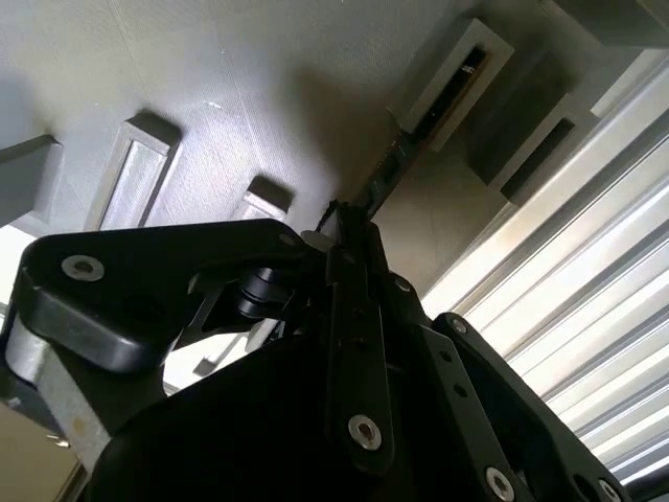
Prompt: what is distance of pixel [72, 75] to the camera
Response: Roughly 14.1 cm.

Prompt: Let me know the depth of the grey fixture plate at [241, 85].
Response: 14.2 cm.

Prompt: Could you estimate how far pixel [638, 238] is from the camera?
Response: Looks like 17.4 cm.

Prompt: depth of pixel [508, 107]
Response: It's roughly 14.4 cm from the lens.

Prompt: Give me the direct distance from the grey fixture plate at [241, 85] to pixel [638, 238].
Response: My estimate is 17.3 cm.

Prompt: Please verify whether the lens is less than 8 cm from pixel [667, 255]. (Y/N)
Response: N.

